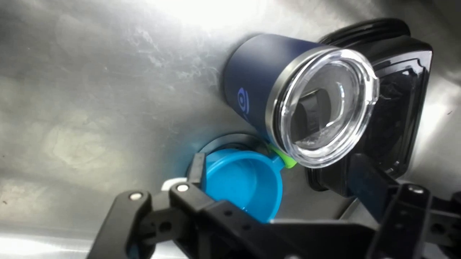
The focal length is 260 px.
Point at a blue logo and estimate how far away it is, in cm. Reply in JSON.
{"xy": [242, 95], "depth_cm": 21.9}
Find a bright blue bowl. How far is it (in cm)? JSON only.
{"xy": [244, 178], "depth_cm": 32.6}
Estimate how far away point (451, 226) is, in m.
0.11
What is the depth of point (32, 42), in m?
0.19
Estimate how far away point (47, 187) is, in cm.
23.6
